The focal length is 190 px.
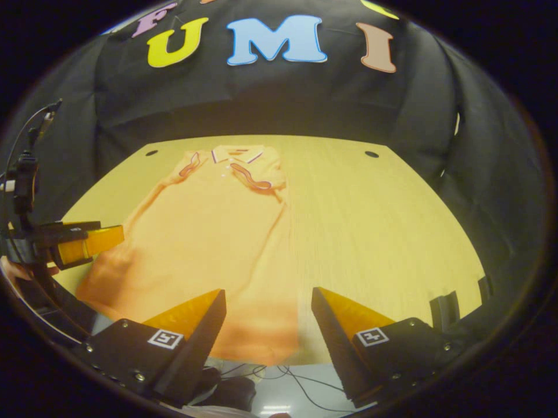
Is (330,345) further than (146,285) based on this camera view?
No

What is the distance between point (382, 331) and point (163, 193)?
0.449 metres

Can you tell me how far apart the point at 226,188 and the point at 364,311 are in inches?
14.30

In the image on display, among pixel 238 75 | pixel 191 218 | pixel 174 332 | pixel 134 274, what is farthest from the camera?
pixel 238 75

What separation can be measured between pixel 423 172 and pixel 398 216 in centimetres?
55.9

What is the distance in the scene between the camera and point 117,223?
0.938ft

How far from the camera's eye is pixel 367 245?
0.273 meters

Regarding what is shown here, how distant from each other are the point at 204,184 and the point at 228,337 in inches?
13.93

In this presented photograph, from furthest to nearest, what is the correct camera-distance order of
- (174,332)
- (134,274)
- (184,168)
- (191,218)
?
(184,168)
(191,218)
(134,274)
(174,332)

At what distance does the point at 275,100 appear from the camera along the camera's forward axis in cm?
57.1

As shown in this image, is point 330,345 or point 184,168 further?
point 184,168

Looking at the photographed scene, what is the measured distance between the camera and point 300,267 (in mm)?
243

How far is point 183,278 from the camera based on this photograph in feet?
0.707

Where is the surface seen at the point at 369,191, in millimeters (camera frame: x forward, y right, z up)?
(399, 214, 48)

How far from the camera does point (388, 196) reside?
38.4 centimetres

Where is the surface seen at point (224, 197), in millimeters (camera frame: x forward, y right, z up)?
(368, -110, 28)

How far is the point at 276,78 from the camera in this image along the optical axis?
49.7 cm

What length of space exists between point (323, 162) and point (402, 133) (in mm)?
460

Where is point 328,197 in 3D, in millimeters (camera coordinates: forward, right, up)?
(375, 103, 27)

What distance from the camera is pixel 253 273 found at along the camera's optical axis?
9.19 inches

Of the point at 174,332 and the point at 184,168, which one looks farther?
the point at 184,168

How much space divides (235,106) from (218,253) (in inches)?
24.40

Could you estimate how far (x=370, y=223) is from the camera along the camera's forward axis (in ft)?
1.030
